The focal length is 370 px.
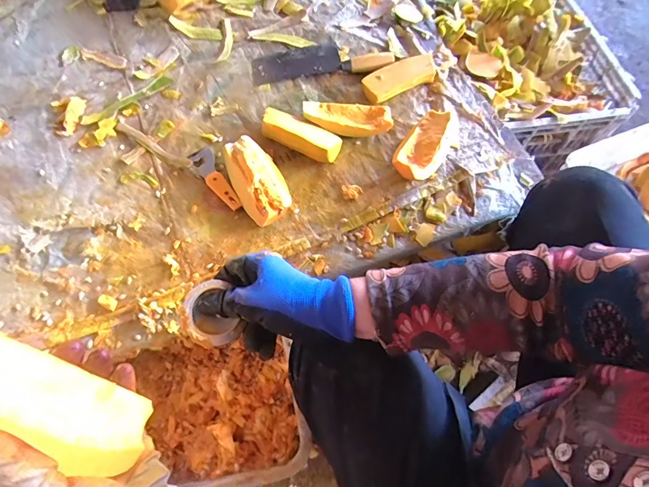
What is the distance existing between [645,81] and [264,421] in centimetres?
143.1

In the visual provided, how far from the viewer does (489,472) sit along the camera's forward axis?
31.4cm

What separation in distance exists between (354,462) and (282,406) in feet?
0.72

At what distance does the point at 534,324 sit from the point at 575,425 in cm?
8.1

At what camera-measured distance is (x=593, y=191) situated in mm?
427

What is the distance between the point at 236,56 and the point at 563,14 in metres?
0.71

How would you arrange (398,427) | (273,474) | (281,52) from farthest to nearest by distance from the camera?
(281,52)
(273,474)
(398,427)

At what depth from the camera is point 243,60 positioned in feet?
2.47

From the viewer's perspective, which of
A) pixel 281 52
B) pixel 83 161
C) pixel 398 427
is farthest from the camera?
pixel 281 52

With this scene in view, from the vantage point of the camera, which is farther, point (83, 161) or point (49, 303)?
point (83, 161)

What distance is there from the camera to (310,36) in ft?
2.53

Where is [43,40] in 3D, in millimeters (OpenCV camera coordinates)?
(-571, -412, 767)

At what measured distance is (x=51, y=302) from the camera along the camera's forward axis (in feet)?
1.74

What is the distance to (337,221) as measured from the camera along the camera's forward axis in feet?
1.94

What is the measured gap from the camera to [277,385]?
566 mm

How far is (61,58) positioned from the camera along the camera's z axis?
2.434ft

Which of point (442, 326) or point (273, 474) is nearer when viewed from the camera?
point (442, 326)

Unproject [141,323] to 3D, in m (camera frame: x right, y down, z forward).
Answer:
(-0.253, 0.111, 0.519)

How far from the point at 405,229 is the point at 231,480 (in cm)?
41.4

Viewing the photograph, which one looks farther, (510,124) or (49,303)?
(510,124)

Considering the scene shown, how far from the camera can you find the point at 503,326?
305 millimetres

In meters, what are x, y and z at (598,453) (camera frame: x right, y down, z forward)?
(0.153, 0.117, 0.207)

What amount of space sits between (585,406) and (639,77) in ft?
4.40
